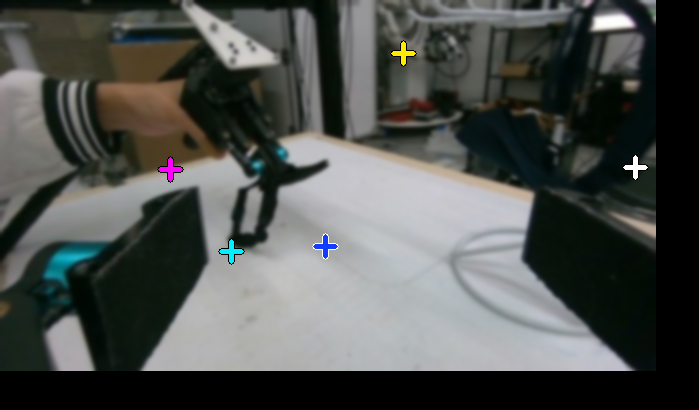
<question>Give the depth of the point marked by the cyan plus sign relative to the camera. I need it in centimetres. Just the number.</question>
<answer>35.4</answer>
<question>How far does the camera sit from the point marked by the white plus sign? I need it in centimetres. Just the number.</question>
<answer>17.4</answer>
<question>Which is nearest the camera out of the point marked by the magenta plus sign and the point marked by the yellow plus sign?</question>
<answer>point marked by the magenta plus sign</answer>
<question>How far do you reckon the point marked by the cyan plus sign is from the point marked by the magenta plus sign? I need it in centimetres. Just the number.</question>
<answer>36.2</answer>
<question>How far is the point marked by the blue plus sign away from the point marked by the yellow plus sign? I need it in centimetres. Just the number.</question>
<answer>280.6</answer>
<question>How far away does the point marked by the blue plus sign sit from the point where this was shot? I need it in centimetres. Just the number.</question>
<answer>35.0</answer>
